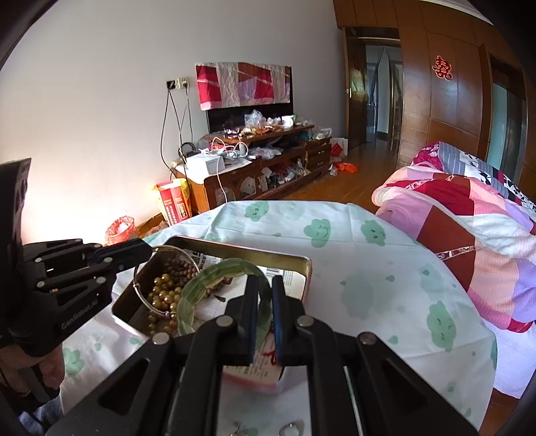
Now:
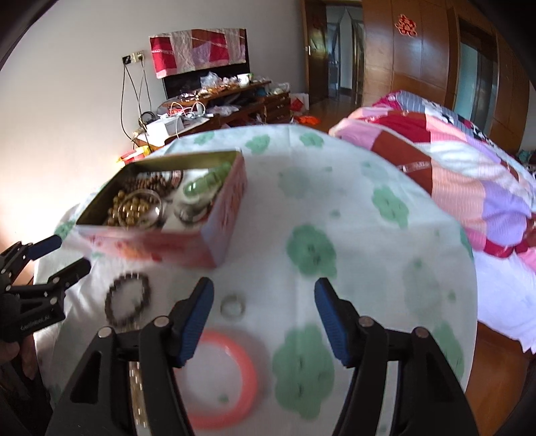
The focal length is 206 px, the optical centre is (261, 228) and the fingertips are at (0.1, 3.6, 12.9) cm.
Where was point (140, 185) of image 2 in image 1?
[186, 273]
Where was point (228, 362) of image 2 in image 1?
out of view
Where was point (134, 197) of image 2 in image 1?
[180, 287]
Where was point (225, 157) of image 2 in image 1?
[295, 264]
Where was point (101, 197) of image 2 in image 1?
[140, 278]
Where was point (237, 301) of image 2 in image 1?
[295, 427]
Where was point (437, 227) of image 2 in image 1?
[475, 347]
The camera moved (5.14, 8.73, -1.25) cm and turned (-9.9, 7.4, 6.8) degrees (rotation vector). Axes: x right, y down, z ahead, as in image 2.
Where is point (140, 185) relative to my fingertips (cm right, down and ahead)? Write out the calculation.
Match in image 1: (186, 273)
Lens distortion: too large to triangulate
Depth ≈ 25.7 cm
Right of the camera ≈ -17.6 cm
Down from the camera ≈ -6.2 cm
From the fingertips = (right, down, depth) - fingertips = (-17.6, -6.2, 25.7) - (0.1, 3.6, 12.9) = (-17.7, -9.8, 12.8) cm
Is that point where the fingertips would close? no
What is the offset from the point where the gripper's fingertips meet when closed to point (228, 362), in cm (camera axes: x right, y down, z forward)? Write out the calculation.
Match in image 1: out of view, so can't triangulate
Depth ≈ 12.2 cm
Right of the camera ≈ -2.3 cm
Down from the camera ≈ 9.4 cm
From the fingertips = (right, down, depth) - fingertips = (-2.3, 9.4, 12.2) - (0.1, 3.6, 12.9) = (-2.4, 5.8, -0.7) cm
Is that point where the fingertips would close? no
